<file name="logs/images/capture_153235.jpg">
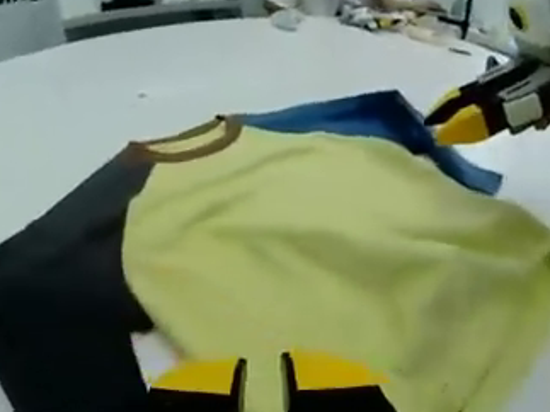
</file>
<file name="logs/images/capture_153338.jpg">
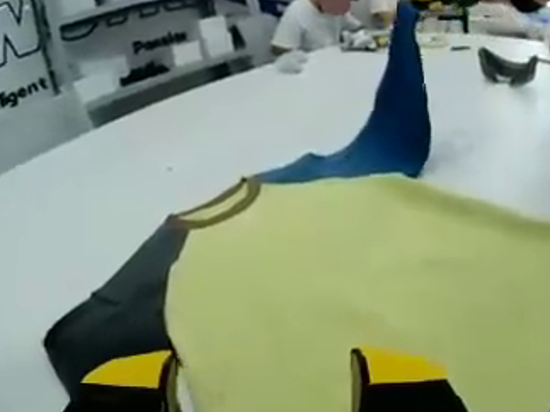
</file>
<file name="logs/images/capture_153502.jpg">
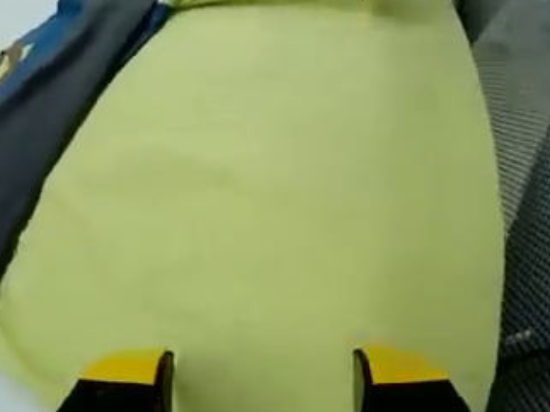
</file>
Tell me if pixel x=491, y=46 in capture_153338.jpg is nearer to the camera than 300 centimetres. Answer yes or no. yes
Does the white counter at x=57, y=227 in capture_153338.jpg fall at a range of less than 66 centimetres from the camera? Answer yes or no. yes
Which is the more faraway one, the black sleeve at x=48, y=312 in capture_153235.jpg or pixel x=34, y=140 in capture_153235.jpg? pixel x=34, y=140 in capture_153235.jpg
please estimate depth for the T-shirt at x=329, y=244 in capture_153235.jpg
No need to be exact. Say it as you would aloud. twenty-seven centimetres
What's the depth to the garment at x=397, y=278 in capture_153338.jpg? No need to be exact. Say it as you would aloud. thirty centimetres
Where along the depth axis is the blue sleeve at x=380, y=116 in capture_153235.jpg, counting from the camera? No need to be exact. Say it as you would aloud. forty-six centimetres
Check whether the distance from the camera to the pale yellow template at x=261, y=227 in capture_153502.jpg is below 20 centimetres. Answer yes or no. yes
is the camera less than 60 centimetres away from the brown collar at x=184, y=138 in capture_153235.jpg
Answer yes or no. yes
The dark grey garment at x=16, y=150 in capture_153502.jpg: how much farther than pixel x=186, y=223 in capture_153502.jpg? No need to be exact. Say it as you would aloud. three centimetres
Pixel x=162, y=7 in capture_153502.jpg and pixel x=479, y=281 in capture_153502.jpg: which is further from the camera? pixel x=162, y=7 in capture_153502.jpg
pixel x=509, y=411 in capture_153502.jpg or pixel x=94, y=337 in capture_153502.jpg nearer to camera pixel x=509, y=411 in capture_153502.jpg
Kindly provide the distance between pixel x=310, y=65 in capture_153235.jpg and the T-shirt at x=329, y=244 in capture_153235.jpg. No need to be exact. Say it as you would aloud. fifty-four centimetres
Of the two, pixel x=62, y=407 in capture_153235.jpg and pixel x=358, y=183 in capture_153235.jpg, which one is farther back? pixel x=358, y=183 in capture_153235.jpg
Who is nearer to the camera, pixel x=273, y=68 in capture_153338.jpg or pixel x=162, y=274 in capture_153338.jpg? pixel x=162, y=274 in capture_153338.jpg
